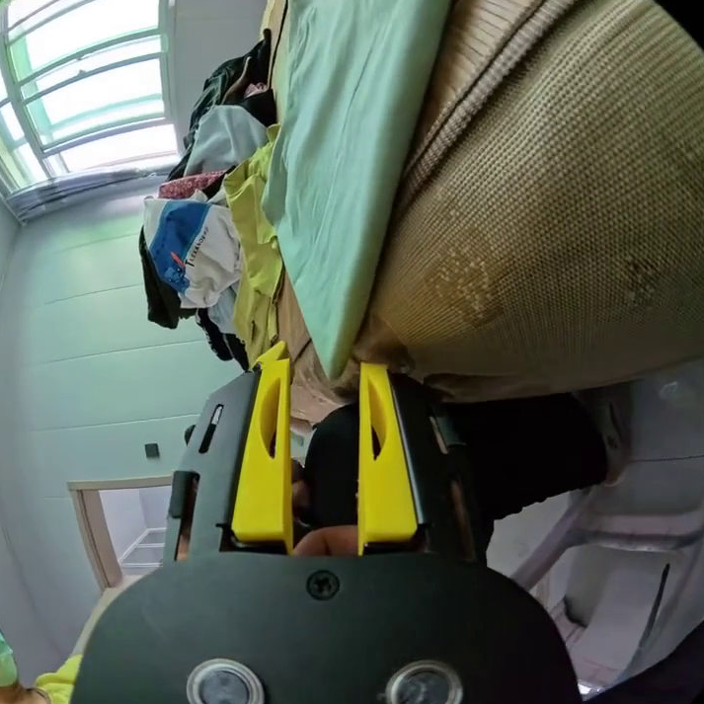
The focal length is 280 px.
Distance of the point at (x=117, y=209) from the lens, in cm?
196.5
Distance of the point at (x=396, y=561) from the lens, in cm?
4.6
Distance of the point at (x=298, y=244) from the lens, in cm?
27.0
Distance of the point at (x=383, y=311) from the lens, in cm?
16.4
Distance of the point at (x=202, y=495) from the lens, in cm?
6.0
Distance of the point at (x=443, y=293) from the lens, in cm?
12.4
